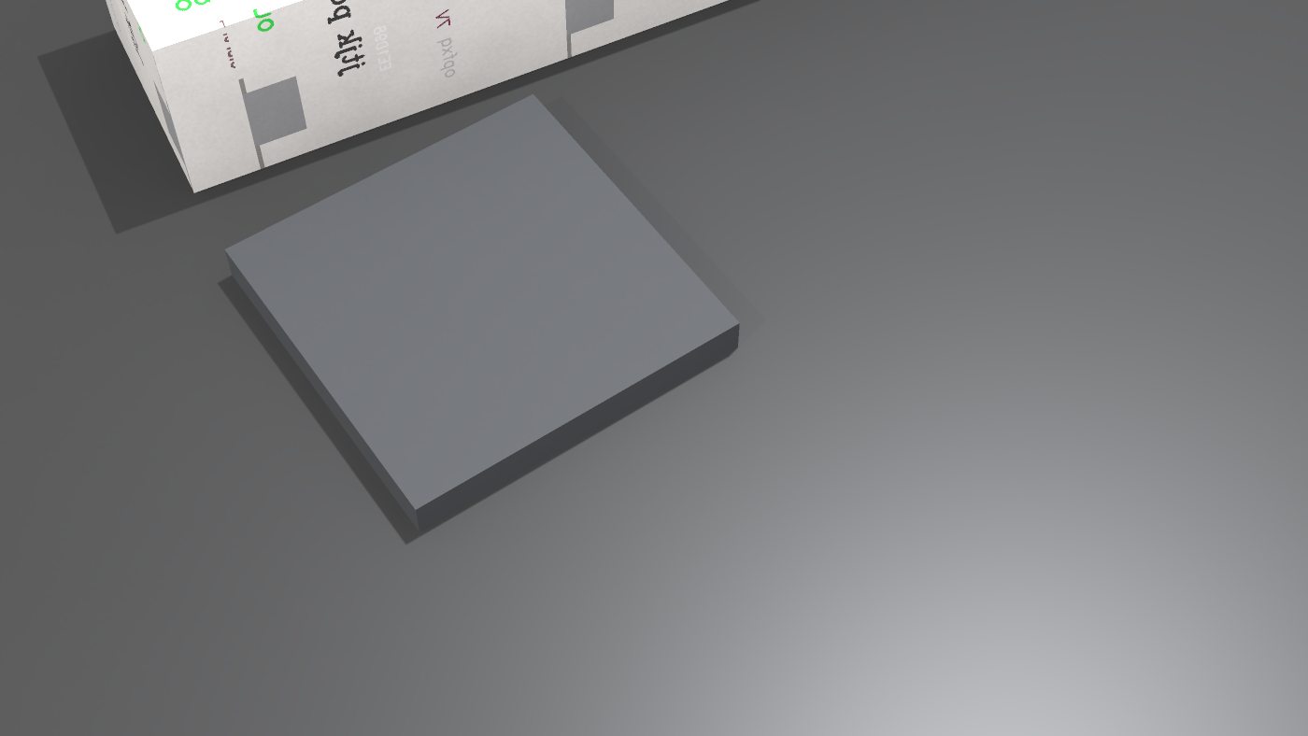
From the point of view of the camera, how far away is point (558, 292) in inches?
13.09

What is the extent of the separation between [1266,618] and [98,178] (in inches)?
8.70

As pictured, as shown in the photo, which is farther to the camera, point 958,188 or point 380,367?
point 958,188

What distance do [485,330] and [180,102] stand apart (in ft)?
0.221

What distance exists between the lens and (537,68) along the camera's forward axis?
0.371 m

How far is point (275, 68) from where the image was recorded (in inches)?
13.34

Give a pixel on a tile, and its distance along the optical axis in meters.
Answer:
(480, 307), 0.330 meters

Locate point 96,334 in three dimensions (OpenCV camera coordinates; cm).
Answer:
(-9.8, -0.6, 33.6)

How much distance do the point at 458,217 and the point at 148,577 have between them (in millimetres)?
84

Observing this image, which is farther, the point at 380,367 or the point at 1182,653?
the point at 380,367

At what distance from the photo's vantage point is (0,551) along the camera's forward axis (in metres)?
0.311

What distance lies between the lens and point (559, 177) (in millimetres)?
347

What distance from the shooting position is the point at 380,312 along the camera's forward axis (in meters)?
0.330

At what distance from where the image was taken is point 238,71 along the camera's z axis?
0.335 m

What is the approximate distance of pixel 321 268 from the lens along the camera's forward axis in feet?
1.099

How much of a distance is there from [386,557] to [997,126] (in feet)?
0.473

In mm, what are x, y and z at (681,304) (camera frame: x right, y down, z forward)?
(5, -11, 331)

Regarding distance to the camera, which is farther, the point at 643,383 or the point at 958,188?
the point at 958,188
